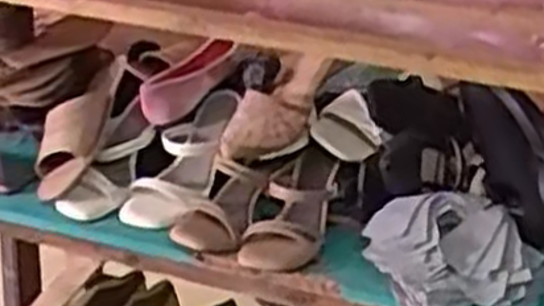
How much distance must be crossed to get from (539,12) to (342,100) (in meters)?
0.31

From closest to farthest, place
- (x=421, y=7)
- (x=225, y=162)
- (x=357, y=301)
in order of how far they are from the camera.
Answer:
(x=357, y=301)
(x=225, y=162)
(x=421, y=7)

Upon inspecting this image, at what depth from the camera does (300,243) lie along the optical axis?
1.23 meters

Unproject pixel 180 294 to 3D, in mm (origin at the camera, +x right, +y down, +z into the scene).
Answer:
(-147, 228, 1681)

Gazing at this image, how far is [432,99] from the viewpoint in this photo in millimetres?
1387

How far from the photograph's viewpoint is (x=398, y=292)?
115.9 cm

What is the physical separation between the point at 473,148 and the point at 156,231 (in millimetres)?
417

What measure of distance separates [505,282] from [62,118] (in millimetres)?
631

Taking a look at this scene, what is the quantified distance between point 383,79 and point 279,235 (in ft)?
0.96

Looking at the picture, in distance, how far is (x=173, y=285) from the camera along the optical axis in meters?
1.69

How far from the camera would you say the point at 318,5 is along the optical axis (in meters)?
1.49

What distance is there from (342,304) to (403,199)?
0.491 feet

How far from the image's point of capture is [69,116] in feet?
4.59

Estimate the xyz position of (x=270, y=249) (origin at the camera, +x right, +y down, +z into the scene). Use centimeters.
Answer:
(-0.2, 11.6, 124.4)

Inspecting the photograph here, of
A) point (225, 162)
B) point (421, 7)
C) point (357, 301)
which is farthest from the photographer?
point (421, 7)

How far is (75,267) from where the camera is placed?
1.38 m

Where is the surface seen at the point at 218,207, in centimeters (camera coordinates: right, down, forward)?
(-6.7, 6.9, 131.1)

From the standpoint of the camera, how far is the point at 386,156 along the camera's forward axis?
1.27m

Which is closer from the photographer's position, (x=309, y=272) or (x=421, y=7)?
(x=309, y=272)

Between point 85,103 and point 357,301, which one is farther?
point 85,103

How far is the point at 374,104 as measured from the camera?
1.40 metres

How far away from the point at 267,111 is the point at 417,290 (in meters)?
0.32

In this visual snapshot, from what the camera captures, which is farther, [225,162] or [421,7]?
[421,7]
